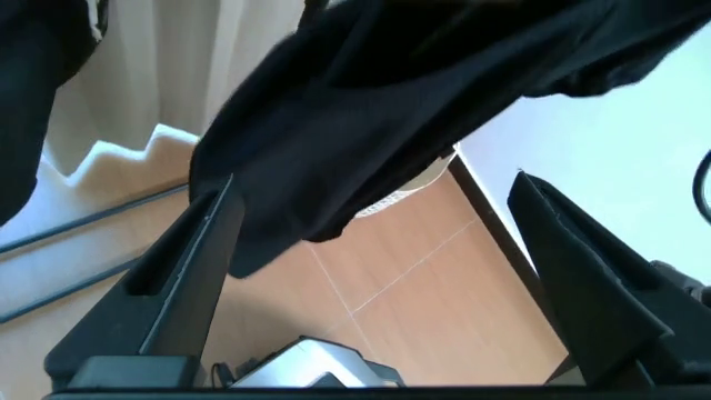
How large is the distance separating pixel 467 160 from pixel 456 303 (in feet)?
2.050

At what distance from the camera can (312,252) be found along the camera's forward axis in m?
1.273

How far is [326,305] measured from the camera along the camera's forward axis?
1.212 metres

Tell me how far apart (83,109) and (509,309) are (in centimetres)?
164.5

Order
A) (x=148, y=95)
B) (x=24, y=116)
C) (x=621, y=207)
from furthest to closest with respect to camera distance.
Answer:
1. (x=621, y=207)
2. (x=148, y=95)
3. (x=24, y=116)

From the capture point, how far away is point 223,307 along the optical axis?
1.076m

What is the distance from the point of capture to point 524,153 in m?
1.388

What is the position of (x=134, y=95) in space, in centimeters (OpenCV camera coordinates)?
(-56.1, -27.4, 91.9)

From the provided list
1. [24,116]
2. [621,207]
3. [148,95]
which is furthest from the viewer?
[621,207]

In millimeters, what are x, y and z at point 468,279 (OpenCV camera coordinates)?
(492, 333, 1508)

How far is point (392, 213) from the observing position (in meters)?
1.486

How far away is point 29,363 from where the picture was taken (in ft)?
2.752

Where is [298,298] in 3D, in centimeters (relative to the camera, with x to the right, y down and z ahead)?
(-17.7, 32.4, 118.4)

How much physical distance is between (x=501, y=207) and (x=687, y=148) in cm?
66.6

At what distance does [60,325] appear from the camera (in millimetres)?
889

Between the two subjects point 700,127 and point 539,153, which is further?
point 539,153

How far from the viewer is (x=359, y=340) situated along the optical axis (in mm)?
1211

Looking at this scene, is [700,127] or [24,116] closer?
[24,116]

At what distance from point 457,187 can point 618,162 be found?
66.2cm

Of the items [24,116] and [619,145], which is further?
[619,145]

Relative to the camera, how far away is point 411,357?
1.267 metres

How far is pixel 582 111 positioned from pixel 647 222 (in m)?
0.421

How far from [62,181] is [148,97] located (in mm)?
367
